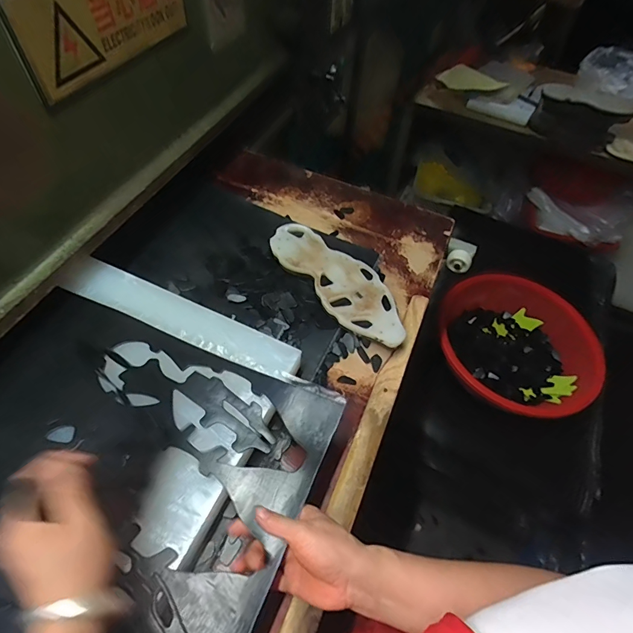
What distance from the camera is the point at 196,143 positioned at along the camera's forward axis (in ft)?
2.174

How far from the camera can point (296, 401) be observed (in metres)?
0.475

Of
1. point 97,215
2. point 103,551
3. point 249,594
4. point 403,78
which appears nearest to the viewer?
point 103,551

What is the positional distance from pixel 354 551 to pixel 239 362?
0.249 metres

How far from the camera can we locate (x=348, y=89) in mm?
1390

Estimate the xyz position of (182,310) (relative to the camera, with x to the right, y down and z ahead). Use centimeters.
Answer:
(-18.3, -0.9, 54.7)

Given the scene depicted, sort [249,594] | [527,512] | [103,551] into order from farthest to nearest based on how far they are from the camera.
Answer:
[527,512] > [249,594] > [103,551]

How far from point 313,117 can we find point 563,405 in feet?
3.032

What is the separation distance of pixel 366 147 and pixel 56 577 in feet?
5.467

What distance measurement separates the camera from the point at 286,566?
0.387 metres

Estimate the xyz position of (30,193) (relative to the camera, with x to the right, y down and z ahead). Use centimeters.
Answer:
(-32.0, -13.8, 44.7)

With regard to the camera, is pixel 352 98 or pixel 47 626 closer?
pixel 47 626

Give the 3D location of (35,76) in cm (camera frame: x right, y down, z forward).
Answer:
(-28.8, -24.5, 40.9)

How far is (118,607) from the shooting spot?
0.300m

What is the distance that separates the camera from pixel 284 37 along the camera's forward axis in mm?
801

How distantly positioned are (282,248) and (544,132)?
3.477 ft

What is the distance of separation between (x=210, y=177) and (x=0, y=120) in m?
0.384

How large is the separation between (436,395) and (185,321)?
0.724m

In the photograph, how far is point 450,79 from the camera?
130.4 cm

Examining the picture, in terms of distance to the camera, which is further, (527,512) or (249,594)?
(527,512)

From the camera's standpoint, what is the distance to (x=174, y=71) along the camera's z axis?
598mm

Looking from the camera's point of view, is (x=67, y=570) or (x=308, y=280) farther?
(x=308, y=280)

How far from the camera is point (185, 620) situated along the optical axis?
0.360 m
